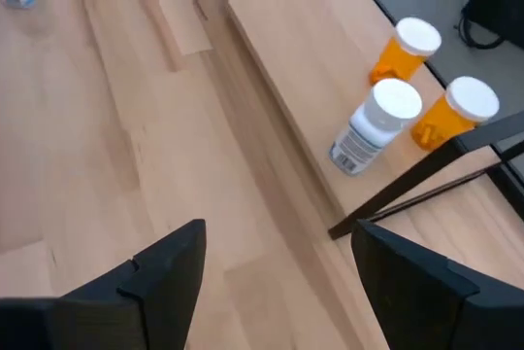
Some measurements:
Is the pixel column number of the white bottle located at <389, 108> lower than that of the image's centre column?
no

If the orange bottle located at <467, 106> were moved farther out on its current side of the gripper, which way would it go in the image, left or right?
right

